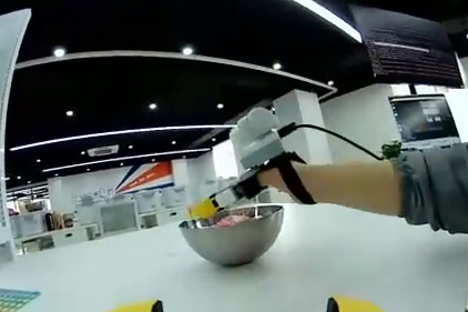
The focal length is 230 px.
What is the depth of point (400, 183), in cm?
25.3
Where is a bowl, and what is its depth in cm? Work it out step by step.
Location: (241, 243)
Edge pixels: (192, 247), (281, 225)
Size in pixels = sqrt((281 - 192)**2 + (247 - 225)**2) = 92 px
Physical size ~ 15.5 cm
Depth = focal length * physical size / size in pixels = 230 * 15.5 / 92 = 38.8 cm
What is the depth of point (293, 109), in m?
4.49
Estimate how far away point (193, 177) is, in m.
6.46
